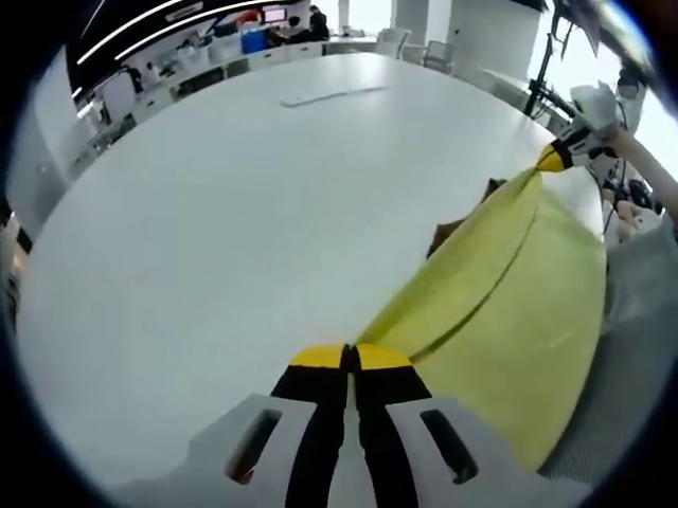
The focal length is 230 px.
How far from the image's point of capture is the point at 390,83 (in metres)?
0.46

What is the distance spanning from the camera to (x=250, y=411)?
52 millimetres

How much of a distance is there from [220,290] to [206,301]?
0.02 m

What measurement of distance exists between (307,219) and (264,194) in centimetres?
6.0

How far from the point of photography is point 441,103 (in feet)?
1.29

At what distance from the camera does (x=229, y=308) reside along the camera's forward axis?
0.14 m

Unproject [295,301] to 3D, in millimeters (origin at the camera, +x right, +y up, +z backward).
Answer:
(-37, -37, -150)

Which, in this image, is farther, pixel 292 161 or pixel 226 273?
pixel 292 161

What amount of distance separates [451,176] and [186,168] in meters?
0.35

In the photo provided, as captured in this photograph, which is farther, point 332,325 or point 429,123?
point 429,123

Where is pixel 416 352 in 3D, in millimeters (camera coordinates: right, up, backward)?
(41, -63, -120)

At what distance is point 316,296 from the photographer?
15.2cm

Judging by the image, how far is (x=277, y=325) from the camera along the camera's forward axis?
0.14 m

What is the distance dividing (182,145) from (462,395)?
0.50 metres

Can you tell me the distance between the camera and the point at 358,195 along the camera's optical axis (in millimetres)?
209

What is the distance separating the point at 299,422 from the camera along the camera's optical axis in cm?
5.0

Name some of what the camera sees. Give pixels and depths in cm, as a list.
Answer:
- yellow garment (510, 308): 13.4 cm
- thin pale strip (323, 96): 37.2 cm
- white table (233, 212): 19.6 cm

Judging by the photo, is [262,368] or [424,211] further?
[424,211]
